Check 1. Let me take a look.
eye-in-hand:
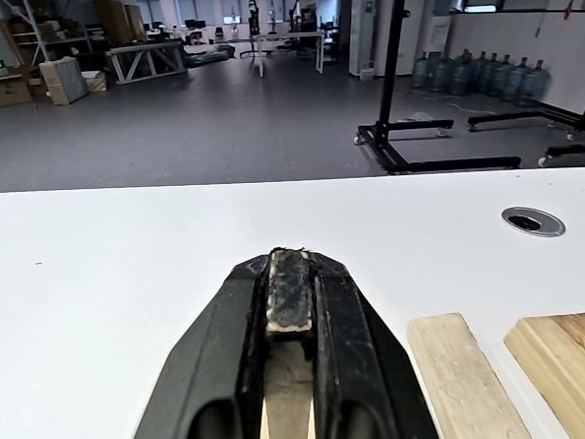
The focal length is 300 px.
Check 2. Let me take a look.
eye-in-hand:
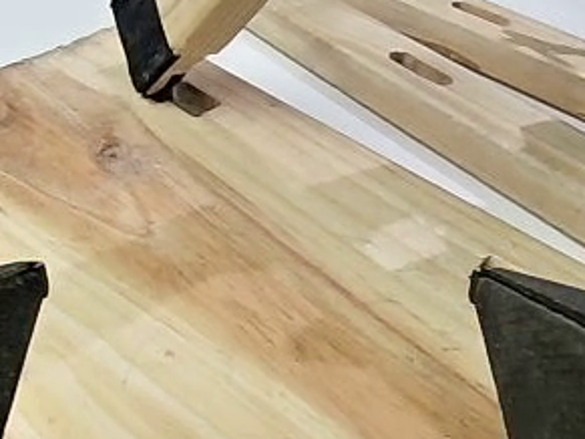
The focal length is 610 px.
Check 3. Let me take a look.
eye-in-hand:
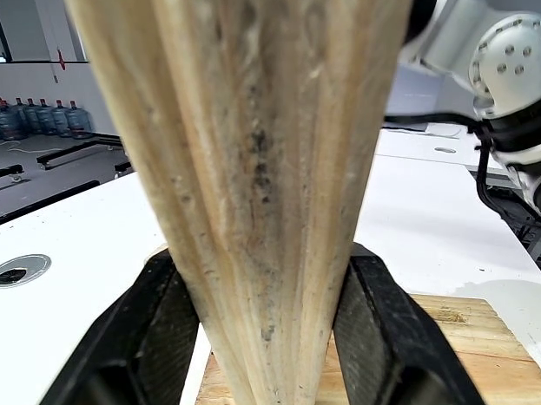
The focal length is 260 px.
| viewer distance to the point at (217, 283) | 0.063 metres. |
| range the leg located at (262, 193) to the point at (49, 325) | 0.262 metres. |
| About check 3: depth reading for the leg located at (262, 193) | 0.052 metres. |
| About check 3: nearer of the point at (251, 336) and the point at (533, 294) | The point at (251, 336). |
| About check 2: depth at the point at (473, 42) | 0.291 metres. |
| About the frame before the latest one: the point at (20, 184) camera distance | 0.182 metres. |
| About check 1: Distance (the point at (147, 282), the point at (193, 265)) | 0.039 metres. |
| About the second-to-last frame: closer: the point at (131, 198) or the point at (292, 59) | The point at (131, 198). |
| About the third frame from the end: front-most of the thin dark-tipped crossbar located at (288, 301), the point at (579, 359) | The thin dark-tipped crossbar located at (288, 301). |
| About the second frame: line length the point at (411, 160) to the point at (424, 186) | 0.050 metres. |
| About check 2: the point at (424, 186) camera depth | 0.206 metres. |
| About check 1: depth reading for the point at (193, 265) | 0.268 metres. |
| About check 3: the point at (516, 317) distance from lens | 0.241 metres. |
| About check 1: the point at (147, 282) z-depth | 0.255 metres. |
